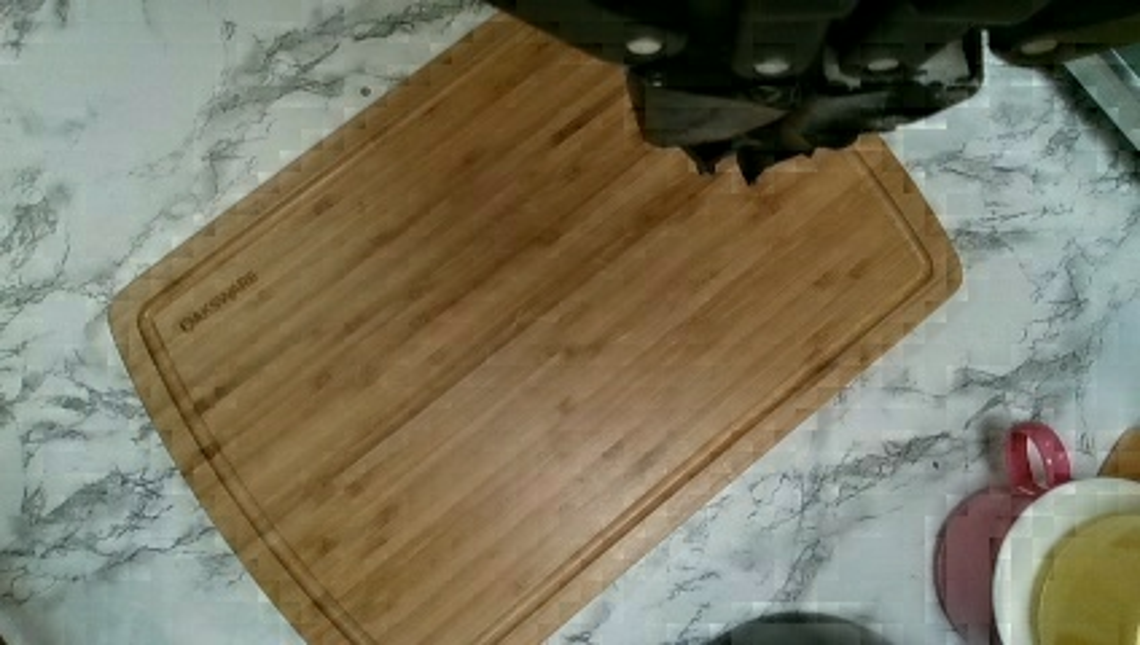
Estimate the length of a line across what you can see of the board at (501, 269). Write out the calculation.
Actual span ≈ 29.4 cm
Edges: (375, 102), (687, 517)
Span in the image = √((687 − 375)² + (517 − 102)²) = 519 px
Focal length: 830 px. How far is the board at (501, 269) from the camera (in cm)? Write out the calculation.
Depth = focal length × actual span ÷ span in the image = 830 × 29.4 ÷ 519 = 47.0 cm
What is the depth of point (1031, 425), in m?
0.42
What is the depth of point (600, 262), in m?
0.47
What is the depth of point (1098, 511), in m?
0.39
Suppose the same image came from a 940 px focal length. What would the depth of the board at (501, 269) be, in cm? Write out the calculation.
Depth = focal length × actual span ÷ span in the image = 940 × 29.4 ÷ 519 = 53.2 cm
